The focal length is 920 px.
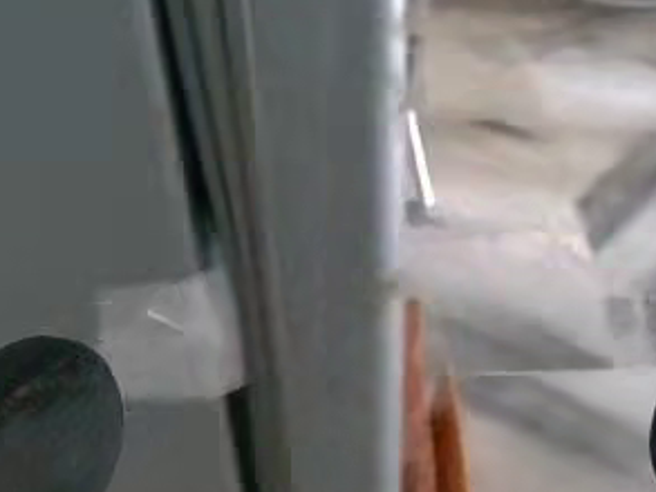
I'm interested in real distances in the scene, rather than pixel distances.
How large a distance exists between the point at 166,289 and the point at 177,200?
0.022 meters

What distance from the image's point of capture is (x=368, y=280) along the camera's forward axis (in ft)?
0.616

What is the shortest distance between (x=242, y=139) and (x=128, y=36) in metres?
0.027

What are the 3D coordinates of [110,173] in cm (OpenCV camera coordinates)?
(-4.0, -1.3, 17.1)

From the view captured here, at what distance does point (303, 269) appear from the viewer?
187 mm

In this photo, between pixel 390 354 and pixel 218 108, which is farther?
pixel 390 354

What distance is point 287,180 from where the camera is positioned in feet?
0.566

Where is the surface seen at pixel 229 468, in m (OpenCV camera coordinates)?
(-0.025, 0.058, 0.232)

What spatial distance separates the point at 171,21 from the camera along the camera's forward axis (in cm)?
15.5

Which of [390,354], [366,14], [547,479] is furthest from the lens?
[547,479]

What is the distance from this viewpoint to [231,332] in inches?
8.01

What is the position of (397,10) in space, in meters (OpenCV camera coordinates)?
(0.012, -0.039, 0.155)

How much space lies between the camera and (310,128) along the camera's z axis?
0.165m

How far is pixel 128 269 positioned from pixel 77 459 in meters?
0.096

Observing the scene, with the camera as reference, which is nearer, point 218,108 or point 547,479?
point 218,108

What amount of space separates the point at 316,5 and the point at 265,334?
7.7cm

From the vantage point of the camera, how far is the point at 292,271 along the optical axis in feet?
0.613

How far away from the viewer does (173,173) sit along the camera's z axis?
17.4 cm

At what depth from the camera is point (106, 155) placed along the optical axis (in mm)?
168

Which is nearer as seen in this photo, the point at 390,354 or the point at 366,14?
the point at 366,14

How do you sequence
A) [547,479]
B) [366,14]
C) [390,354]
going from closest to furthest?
[366,14], [390,354], [547,479]

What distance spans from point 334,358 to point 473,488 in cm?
78.9

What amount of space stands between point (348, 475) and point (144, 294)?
0.079 m
